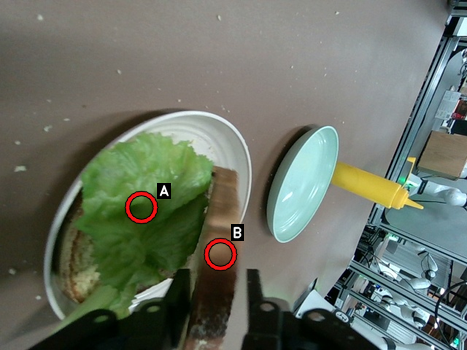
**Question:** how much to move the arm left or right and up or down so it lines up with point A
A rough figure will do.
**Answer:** Left: 0.05 m, then up: 0.04 m

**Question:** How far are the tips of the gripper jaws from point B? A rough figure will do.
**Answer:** 0.05 m

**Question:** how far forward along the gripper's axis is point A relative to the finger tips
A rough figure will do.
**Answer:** 0.03 m

